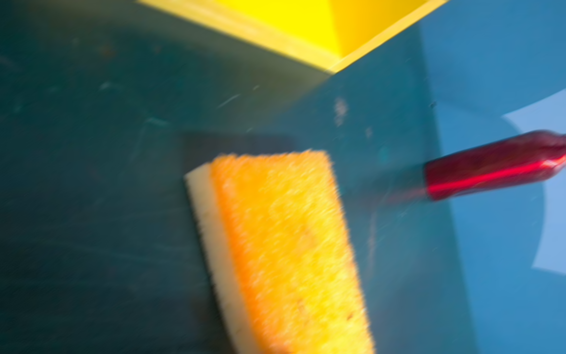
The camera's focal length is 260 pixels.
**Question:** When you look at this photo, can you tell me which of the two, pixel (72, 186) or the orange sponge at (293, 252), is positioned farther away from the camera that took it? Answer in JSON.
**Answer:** {"answer": "orange sponge at (293, 252)"}

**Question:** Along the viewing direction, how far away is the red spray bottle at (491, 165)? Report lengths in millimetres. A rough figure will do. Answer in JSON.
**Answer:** {"answer_mm": 288}

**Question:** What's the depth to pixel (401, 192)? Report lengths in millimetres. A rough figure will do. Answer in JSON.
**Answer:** {"answer_mm": 251}

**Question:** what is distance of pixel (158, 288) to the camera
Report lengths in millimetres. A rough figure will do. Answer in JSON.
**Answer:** {"answer_mm": 77}

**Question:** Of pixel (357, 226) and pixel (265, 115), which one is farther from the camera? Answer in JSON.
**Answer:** {"answer": "pixel (357, 226)"}

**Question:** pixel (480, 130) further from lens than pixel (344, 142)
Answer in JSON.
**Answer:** {"answer": true}

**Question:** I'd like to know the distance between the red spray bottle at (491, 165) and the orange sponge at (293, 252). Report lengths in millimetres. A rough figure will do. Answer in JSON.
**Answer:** {"answer_mm": 293}

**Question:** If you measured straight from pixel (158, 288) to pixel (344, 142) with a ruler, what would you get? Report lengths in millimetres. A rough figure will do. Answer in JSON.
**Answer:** {"answer_mm": 148}

